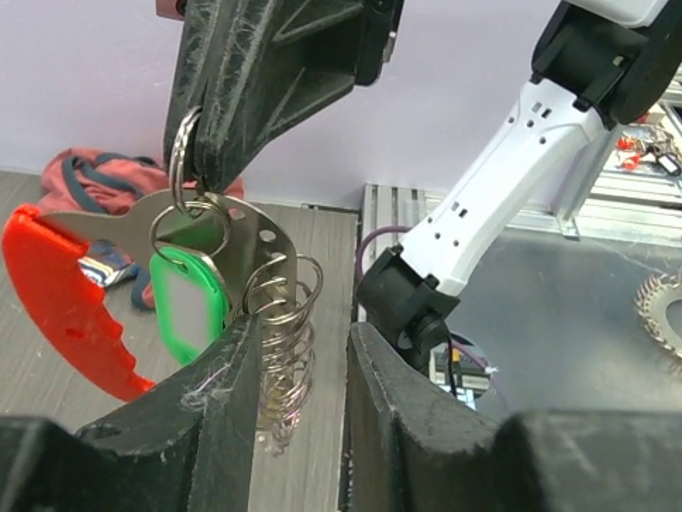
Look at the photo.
(1) how far away is point [21, 83] from the camera in this shot
Answer in mm. Number only.
Solution: 742
(2) Point [231, 418] — depth? Answer in mm. Number only.
Solution: 88
(3) Pick the farther one: point [347, 27] or point [278, 27].
Solution: point [347, 27]
(4) Point [231, 483] to point [553, 230], how far? Answer in mm. Number only.
Solution: 789
(5) For point [553, 230] and point [104, 395], whose distance to the camera is larger?
Solution: point [553, 230]
(6) Based on this photo, what's the distance between point [104, 395] and point [347, 27]? Answer in mm. Number only.
Solution: 495
(7) How far apart, point to point, are point [278, 27] and point [21, 83]? Answer in mm. Number only.
Solution: 772
(8) depth from camera for point [231, 483]
Answer in mm. Number only.
Solution: 89
